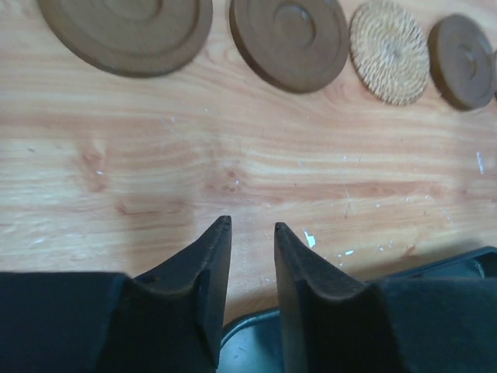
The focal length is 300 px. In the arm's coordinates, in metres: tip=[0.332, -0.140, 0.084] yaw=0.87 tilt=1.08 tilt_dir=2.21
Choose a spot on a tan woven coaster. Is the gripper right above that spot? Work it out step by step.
Tan woven coaster: pixel (389, 46)
Spot straight below the gripper: (212, 229)
Gap right in the picture ≈ 0.165 m
Gap up in the picture ≈ 0.184 m
Picture right, in the arm's axes = (cos(yaw), sin(yaw)) = (cos(0.87), sin(0.87)) = (0.645, 0.764)
Picture up, in the arm's axes = (-sin(yaw), cos(yaw)) = (-0.764, 0.645)
Move = gap right × picture right + gap up × picture up = 0.165 × (0.645, 0.764) + 0.184 × (-0.764, 0.645) = (-0.034, 0.245) m
New position = tip + move = (0.332, -0.140) + (-0.034, 0.245) = (0.298, 0.105) m
Length of the move = √((-0.034)² + 0.245²) = 0.247 m
Lined up (within 0.02 m)? 0.247 ≥ 0.02, so no
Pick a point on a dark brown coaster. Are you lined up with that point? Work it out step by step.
Dark brown coaster: pixel (135, 38)
Spot straight below the gripper: (212, 229)
Gap right in the picture ≈ -0.062 m
Gap up in the picture ≈ 0.120 m
Picture right, in the arm's axes = (cos(yaw), sin(yaw)) = (cos(0.87), sin(0.87)) = (0.645, 0.764)
Picture up, in the arm's axes = (-sin(yaw), cos(yaw)) = (-0.764, 0.645)
Move = gap right × picture right + gap up × picture up = -0.062 × (0.645, 0.764) + 0.120 × (-0.764, 0.645) = (-0.132, 0.030) m
New position = tip + move = (0.332, -0.140) + (-0.132, 0.030) = (0.200, -0.110) m
Length of the move = √((-0.132)² + 0.030²) = 0.135 m
Lined up (within 0.02 m)? 0.135 ≥ 0.02, so no
